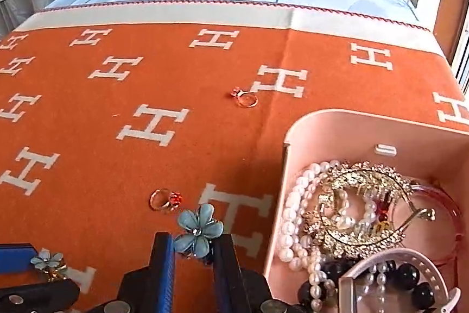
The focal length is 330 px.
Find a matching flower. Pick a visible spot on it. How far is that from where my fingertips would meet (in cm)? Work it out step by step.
Where the fingertips would meet: at (193, 256), depth ≈ 12.9 cm
Matching flower: at (198, 226), depth ≈ 12.0 cm
Ahead = object depth − fingertip depth = 12.0 − 12.9 = -0.9 cm
Right of the fingertips ≈ 0.2 cm
Down from the fingertips ≈ -1.4 cm
Straight-line distance = √(ahead² + right² + down²) = √((-0.9)² + 0.2² + (-1.4)²) = 1.7 cm
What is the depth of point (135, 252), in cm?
19.5
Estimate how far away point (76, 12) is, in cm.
49.6
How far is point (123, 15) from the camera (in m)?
0.45
